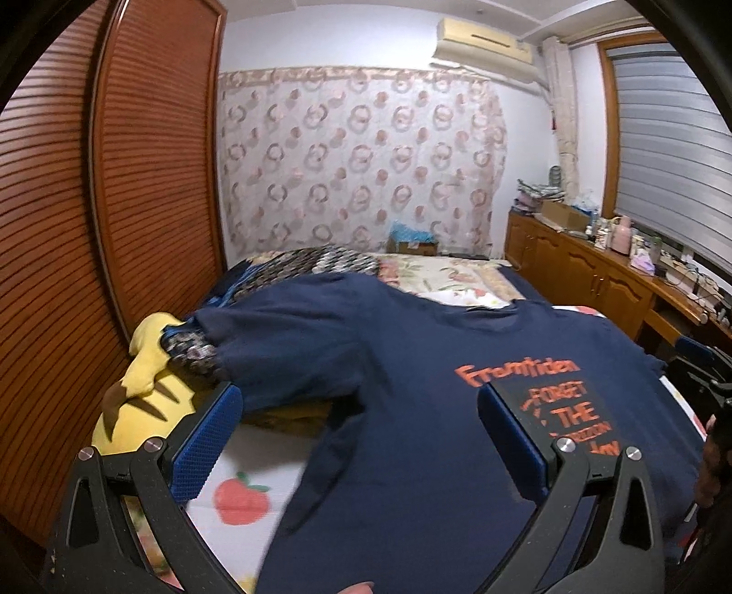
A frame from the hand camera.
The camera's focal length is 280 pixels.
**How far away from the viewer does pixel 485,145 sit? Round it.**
Roughly 1.78m.

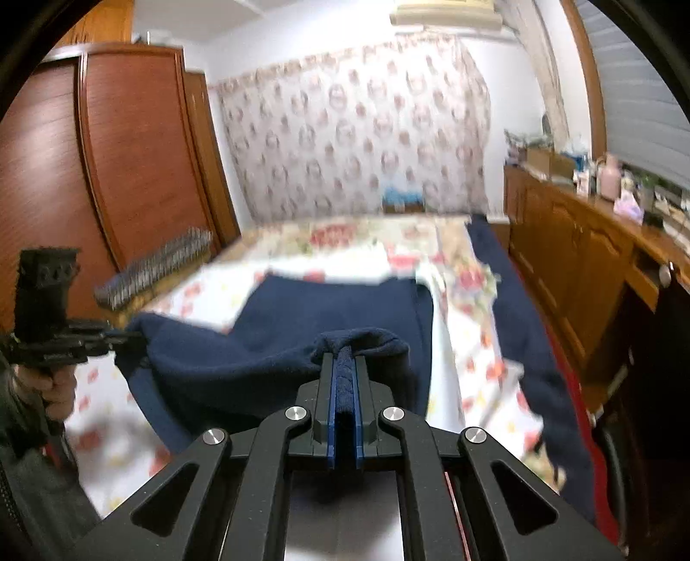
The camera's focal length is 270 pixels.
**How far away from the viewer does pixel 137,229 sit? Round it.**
Roughly 0.95m.

